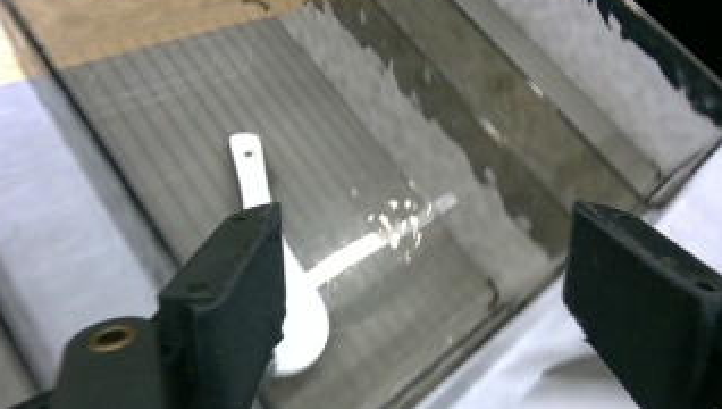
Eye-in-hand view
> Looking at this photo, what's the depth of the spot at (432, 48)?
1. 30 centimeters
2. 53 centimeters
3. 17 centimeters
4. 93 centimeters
1
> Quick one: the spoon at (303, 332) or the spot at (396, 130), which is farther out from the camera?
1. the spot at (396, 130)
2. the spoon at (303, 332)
1
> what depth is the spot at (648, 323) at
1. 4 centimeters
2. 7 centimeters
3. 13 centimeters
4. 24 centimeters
2
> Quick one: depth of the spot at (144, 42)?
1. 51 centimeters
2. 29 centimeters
2
